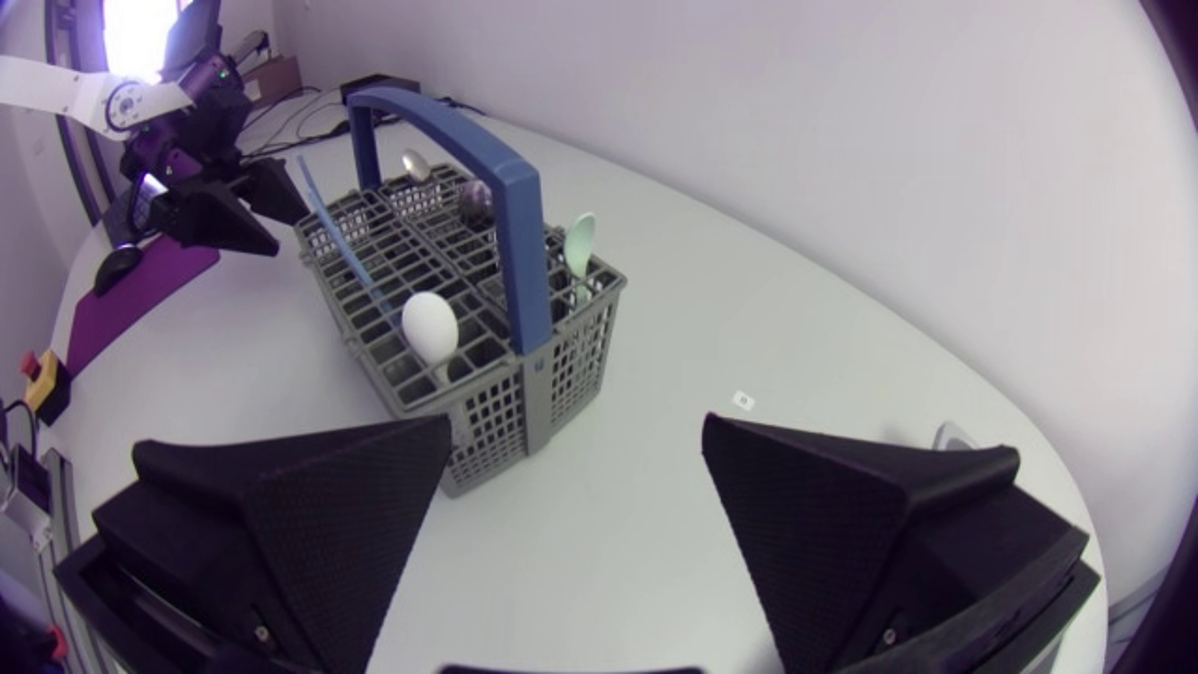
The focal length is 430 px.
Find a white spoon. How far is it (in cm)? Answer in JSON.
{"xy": [429, 326], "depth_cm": 18.3}
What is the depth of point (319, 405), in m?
0.30
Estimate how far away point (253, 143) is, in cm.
73.2
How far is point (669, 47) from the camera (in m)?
0.47
